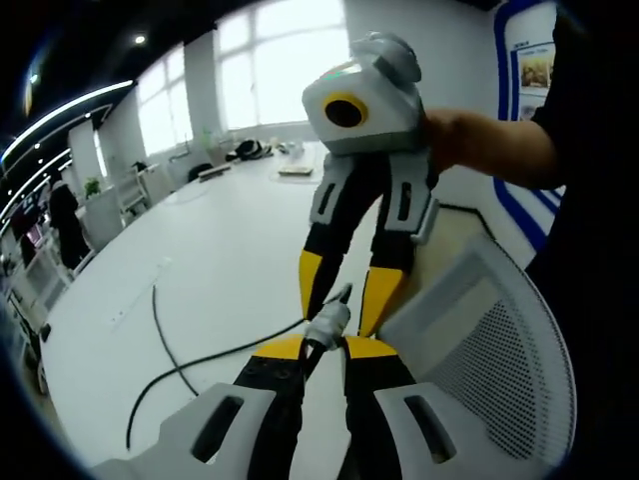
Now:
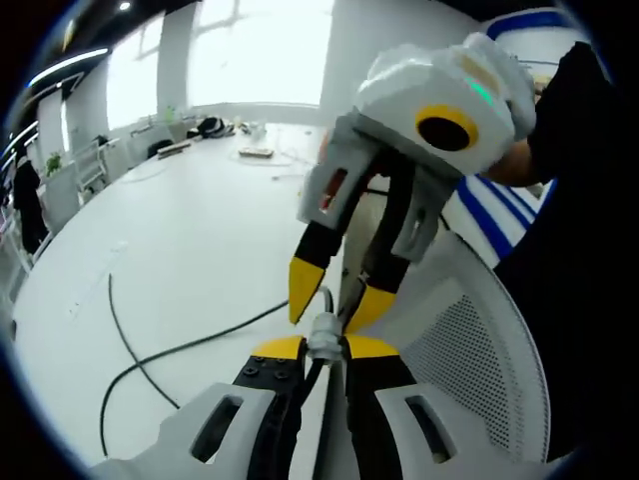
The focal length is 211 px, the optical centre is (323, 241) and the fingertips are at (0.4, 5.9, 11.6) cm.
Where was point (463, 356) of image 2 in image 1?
[497, 364]
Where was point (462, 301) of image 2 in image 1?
[497, 306]
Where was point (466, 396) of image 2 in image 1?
[500, 403]
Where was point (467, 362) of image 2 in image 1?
[500, 370]
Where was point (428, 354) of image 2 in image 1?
[467, 366]
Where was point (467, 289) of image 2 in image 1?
[500, 292]
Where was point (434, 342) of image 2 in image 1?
[473, 353]
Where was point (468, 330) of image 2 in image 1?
[502, 337]
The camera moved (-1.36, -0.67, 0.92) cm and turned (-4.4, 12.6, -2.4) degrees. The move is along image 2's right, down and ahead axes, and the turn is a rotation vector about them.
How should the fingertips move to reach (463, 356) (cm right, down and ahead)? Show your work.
Match in image 1: (497, 364)
Lens distortion: too large to triangulate
Estimated depth ≈ 14.8 cm
Right of the camera ≈ 13.6 cm
Down from the camera ≈ 11.0 cm
Offset = (right, down, depth) − fingertips = (13.6, 11.0, 14.8) − (0.4, 5.9, 11.6) = (13.2, 5.1, 3.2) cm
Would closing now pinch that exact spot? no
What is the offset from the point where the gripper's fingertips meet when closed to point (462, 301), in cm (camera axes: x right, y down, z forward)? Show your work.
Match in image 1: (497, 306)
Lens distortion: too large to triangulate
Estimated depth ≈ 17.1 cm
Right of the camera ≈ 13.9 cm
Down from the camera ≈ 5.9 cm
Offset = (right, down, depth) − fingertips = (13.9, 5.9, 17.1) − (0.4, 5.9, 11.6) = (13.5, 0.0, 5.5) cm
Would closing now pinch that exact spot? no
